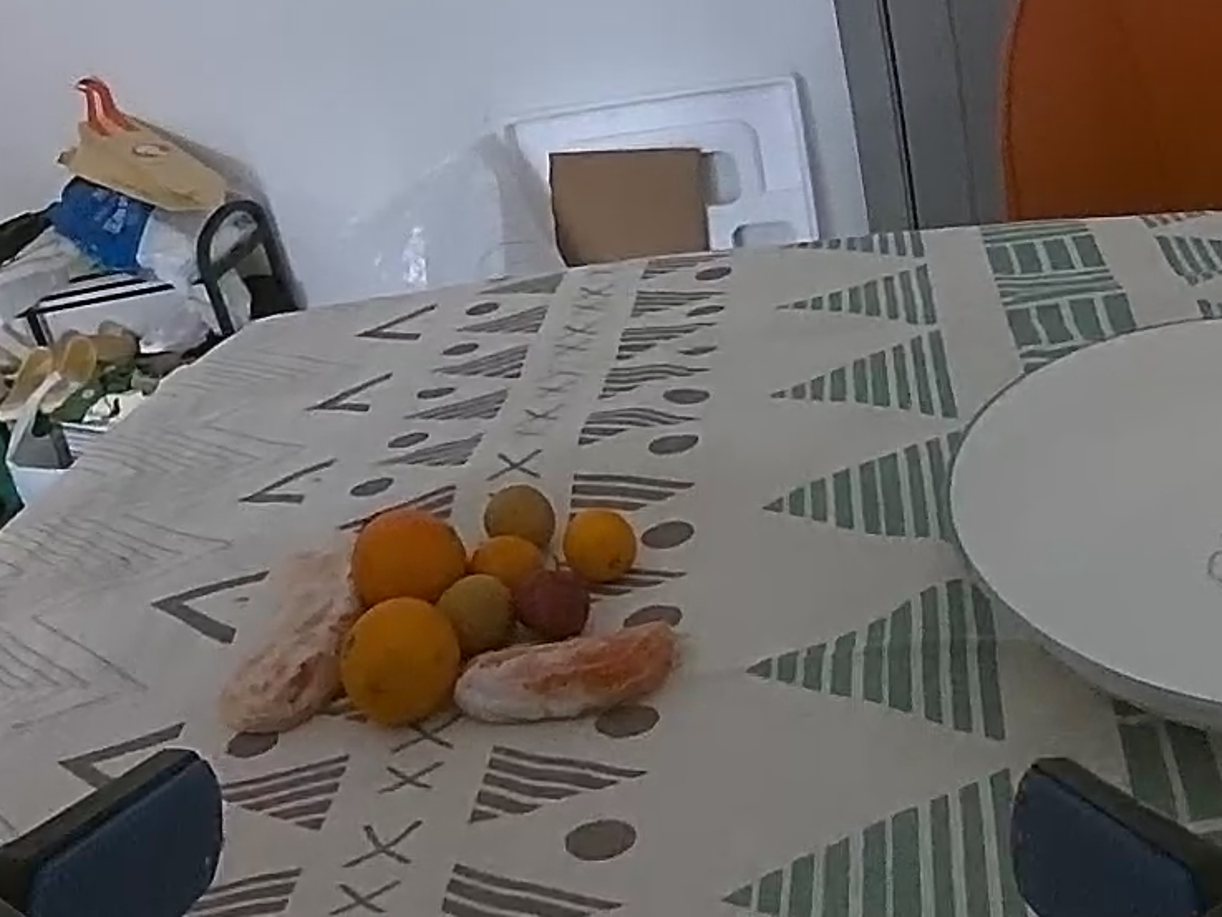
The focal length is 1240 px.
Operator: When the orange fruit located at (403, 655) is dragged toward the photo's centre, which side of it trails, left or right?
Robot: left
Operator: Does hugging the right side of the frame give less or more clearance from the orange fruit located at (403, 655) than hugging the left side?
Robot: more
